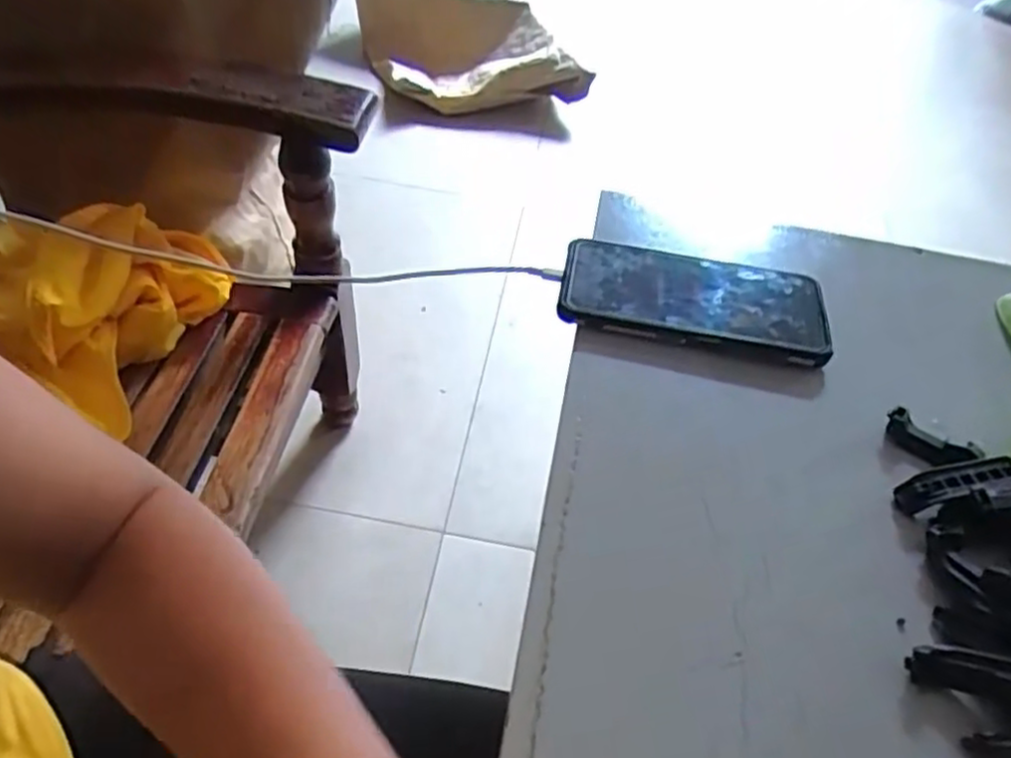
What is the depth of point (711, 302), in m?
0.451
